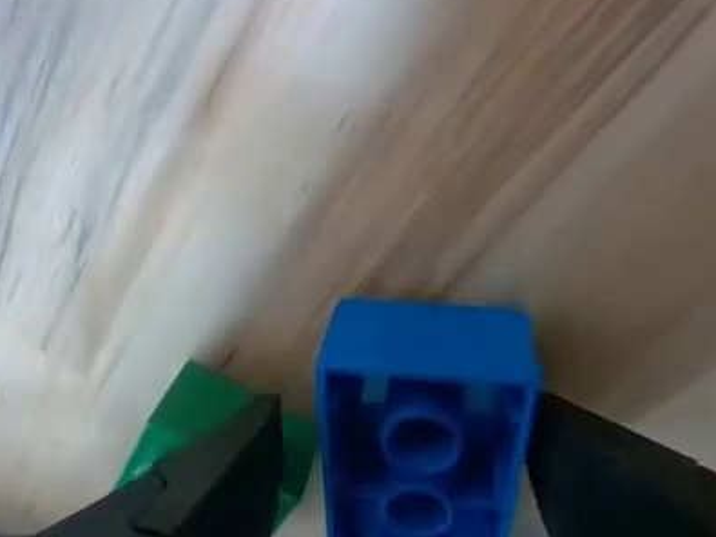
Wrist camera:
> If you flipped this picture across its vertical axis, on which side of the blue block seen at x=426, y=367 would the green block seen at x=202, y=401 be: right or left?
right
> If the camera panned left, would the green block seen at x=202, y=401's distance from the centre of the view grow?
no
